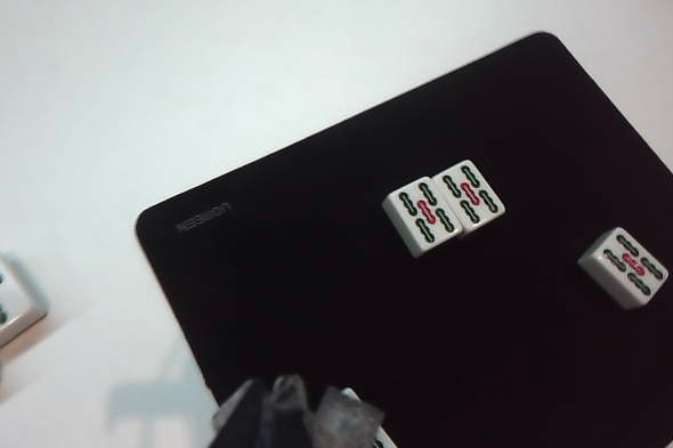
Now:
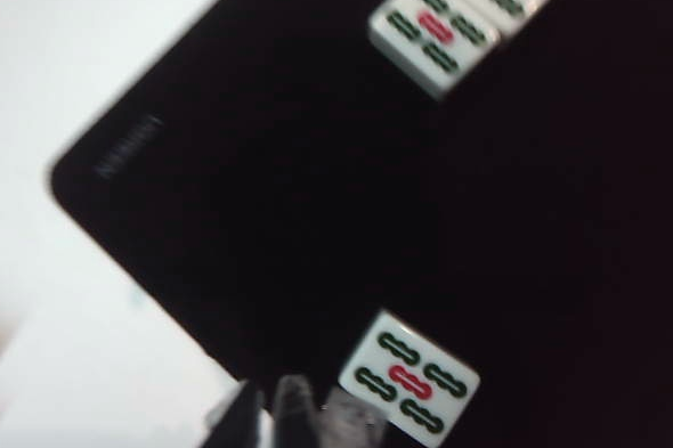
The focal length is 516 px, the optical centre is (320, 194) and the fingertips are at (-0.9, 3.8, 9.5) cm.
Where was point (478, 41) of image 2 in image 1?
[449, 228]
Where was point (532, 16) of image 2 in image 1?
[482, 224]
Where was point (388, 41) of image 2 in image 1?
[395, 209]
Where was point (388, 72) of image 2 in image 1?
[387, 228]
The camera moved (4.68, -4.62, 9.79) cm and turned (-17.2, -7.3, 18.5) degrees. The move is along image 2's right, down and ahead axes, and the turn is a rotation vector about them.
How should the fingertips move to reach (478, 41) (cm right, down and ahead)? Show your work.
Same point in image 1: (449, 228)
Lens distortion: small
Without the rotation = (449, 228) rotated by (17.2, 7.3, -18.5) degrees = (506, 13)
Parallax in x = 506 - 478 = 28 px
Pixels from centre = 506 - 320 = 186 px
Depth = (focal length × move right - pixels from centre × move ahead) / parallax = (516 × 4.68 - 186 × 9.79) / 28 = (2414.88 - 1820.94) / 28 = 593.94 / 28 = 21.2 cm
Right of the camera = (x - centre x) × depth / focal length = (478 - 320) × 21.2 / 516 = 6.5 cm
Down from the camera = (y - centre y) × depth / focal length = (41 - 194) × 21.2 / 516 = -6.3 cm
Offset = (right, down, depth) - fingertips = (6.5, -6.3, 21.2) - (-0.9, 3.8, 9.5) = (7.4, -10.1, 11.7) cm
Would the fingertips close on that exact spot? no
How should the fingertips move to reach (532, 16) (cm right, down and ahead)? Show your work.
Same point in image 1: (482, 224)
Lens distortion: small
Without the rotation = (482, 224) rotated by (17.2, 7.3, -18.5) degrees = (541, -4)
Parallax in y = -4 - 16 = -20 px
Pixels from centre = -4 - 194 = -198 px
Depth = (focal length × move down - pixels from centre × move ahead) / parallax = (516 × (-4.62) - (-198) × 9.79) / (-20) = (-2383.92 - (-1938.42)) / (-20) = -445.5 / (-20) = 22.3 cm
Right of the camera = (x - centre x) × depth / focal length = (532 - 320) × 22.3 / 516 = 9.2 cm
Down from the camera = (y - centre y) × depth / focal length = (16 - 194) × 22.3 / 516 = -7.7 cm
Offset = (right, down, depth) - fingertips = (9.2, -7.7, 22.3) - (-0.9, 3.8, 9.5) = (10.1, -11.5, 12.8) cm
Would the fingertips close on that exact spot? no
